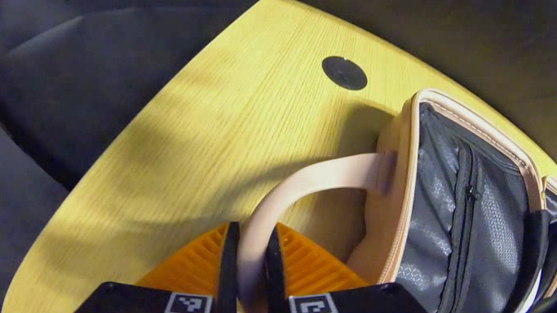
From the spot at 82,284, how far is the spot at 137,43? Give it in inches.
Around 13.8 in, point to point.
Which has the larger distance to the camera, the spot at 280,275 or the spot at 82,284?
the spot at 82,284
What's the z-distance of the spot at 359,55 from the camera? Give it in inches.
The depth is 11.8 in.
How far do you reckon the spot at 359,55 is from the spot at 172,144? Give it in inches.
About 10.0 in apart.
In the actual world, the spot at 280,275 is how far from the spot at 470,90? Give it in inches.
My estimate is 16.9 in.
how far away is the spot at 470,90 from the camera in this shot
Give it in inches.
I'd say 13.1 in.
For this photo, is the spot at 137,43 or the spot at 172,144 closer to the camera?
That's the spot at 172,144.
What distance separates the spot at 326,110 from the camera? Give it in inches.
It's roughly 9.6 in from the lens.
